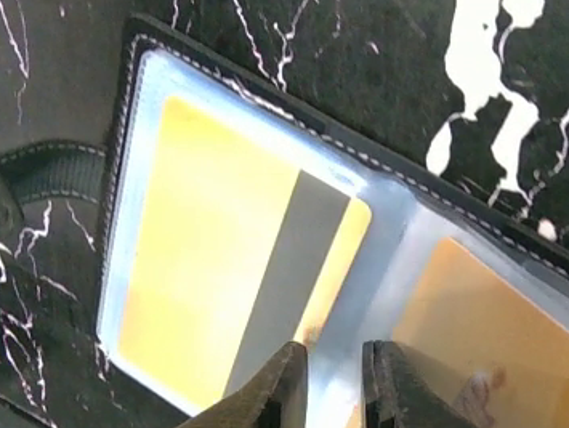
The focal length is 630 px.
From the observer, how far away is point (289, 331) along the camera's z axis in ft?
0.516

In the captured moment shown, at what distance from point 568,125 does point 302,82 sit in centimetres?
5.8

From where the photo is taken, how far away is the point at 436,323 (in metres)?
0.132

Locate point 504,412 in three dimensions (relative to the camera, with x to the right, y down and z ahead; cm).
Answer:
(4.5, 4.1, 12.2)

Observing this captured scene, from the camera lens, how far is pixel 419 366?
13.5cm

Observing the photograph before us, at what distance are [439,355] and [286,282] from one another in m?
0.042

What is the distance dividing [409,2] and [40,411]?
22.2 cm

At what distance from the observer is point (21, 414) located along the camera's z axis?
0.277 meters

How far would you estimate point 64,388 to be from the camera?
9.67 inches

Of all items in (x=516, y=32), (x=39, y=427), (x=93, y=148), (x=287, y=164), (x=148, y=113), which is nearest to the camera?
(x=516, y=32)

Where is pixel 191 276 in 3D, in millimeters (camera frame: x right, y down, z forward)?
(-24, 17, 170)

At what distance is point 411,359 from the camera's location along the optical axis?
13.6 cm

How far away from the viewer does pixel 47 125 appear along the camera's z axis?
199 millimetres

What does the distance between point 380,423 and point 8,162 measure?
0.163 meters

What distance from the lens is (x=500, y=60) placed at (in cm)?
11.8

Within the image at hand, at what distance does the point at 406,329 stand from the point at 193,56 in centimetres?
8.2

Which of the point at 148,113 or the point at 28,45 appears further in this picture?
the point at 28,45

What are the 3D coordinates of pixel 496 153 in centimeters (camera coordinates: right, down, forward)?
(4.2, -1.2, 12.3)

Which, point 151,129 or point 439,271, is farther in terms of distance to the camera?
point 151,129

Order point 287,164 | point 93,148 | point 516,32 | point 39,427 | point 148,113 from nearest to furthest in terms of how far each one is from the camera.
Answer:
point 516,32, point 287,164, point 148,113, point 93,148, point 39,427

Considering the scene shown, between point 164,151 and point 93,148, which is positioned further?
point 93,148

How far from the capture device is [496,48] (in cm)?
11.7

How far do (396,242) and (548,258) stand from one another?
3.2 centimetres
